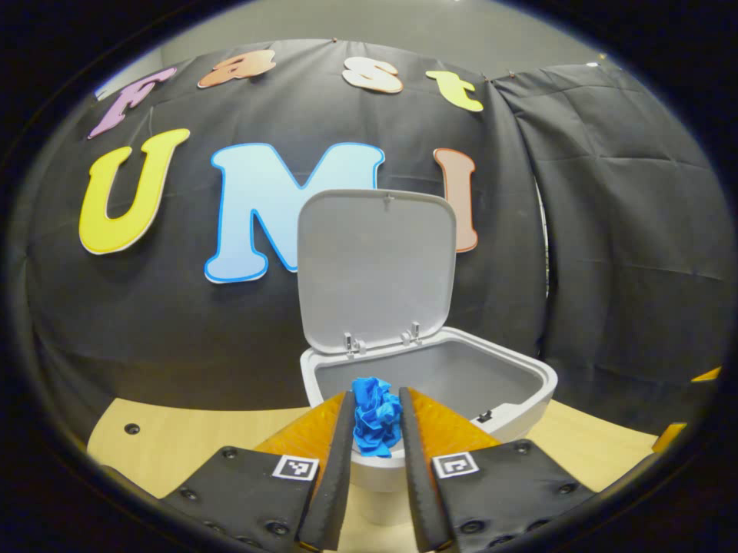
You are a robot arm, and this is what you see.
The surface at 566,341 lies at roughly 620 millimetres from the camera.
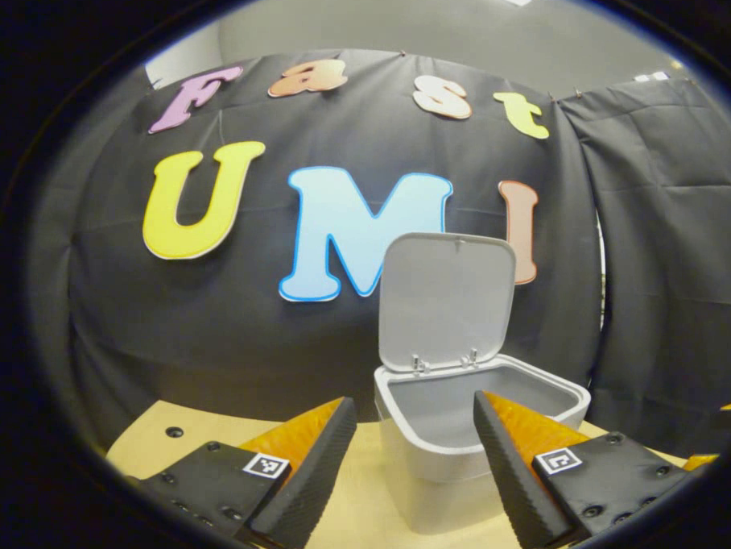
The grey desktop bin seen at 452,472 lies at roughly 140 millimetres from the camera.
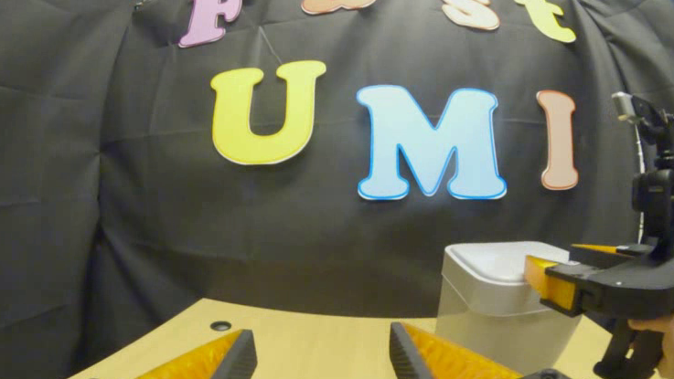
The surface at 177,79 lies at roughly 820 millimetres from the camera.
